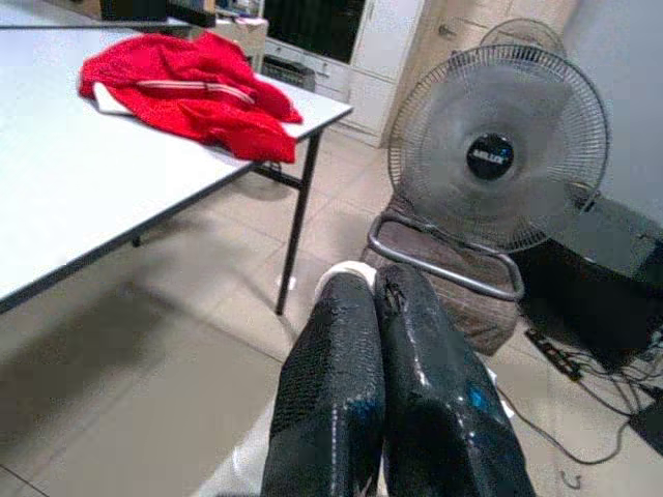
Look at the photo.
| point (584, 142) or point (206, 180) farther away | Point (584, 142). |
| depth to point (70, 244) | 41.3 centimetres. |
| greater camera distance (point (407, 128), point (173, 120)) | Point (407, 128). |
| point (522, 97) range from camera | 91.2 centimetres. |
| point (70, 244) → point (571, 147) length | 94.3 centimetres. |
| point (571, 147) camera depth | 90.3 centimetres. |
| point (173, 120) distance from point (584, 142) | 83.0 centimetres. |
